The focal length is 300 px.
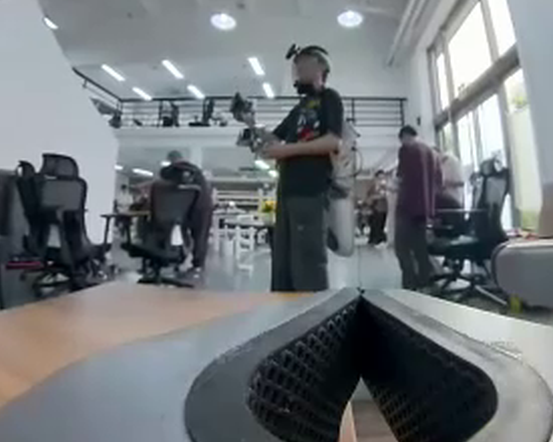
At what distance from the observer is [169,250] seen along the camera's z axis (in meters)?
2.666

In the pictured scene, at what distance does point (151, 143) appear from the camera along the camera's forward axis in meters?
6.772

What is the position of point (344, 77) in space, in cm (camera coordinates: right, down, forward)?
(145.6, -321.2, 616.7)

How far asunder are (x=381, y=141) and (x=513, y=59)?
10.337 feet

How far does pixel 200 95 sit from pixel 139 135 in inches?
66.19

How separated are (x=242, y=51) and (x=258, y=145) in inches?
231.33

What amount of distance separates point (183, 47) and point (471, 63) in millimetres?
6241

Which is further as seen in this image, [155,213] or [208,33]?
[208,33]

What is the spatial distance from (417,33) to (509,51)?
9.004ft

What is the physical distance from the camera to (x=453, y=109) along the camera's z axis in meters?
4.494

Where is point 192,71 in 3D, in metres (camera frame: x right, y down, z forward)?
(-2.157, -3.442, 6.757)

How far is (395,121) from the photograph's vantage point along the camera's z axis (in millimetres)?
5610

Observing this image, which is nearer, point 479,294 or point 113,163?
point 479,294

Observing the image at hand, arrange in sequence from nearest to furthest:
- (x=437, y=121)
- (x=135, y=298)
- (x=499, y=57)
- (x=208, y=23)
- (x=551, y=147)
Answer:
(x=135, y=298), (x=551, y=147), (x=499, y=57), (x=437, y=121), (x=208, y=23)

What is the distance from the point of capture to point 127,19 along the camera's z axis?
6287 mm

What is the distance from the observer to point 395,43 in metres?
5.233

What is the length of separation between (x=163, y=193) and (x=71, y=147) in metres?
2.962

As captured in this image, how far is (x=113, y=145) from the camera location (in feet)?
18.803

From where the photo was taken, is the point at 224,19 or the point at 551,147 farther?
the point at 224,19

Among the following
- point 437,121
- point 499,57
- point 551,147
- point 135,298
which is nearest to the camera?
point 135,298

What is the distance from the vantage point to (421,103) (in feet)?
17.201

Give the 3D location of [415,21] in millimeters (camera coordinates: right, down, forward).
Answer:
(2532, -3770, 4501)

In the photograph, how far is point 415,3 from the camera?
13.168ft
